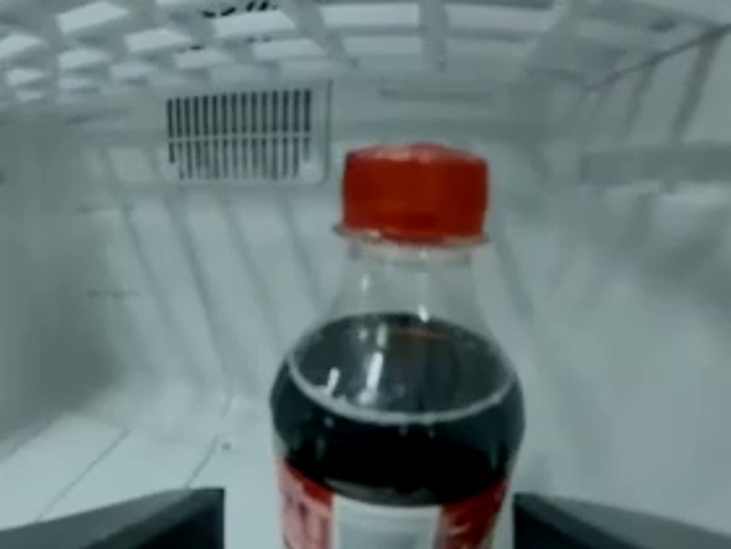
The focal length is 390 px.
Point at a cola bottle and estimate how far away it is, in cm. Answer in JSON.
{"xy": [399, 441], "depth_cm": 6.8}
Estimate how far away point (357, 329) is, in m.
0.075
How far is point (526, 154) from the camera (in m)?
0.173
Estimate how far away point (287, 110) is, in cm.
18.8
